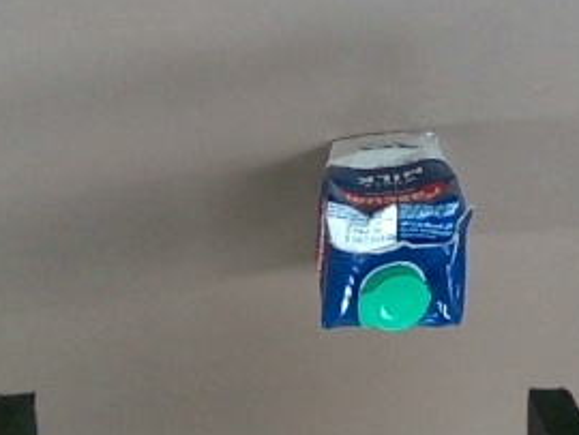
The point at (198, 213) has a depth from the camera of 60.9 cm.
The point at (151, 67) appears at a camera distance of 58.0 cm.
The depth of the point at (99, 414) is 67.0 cm.
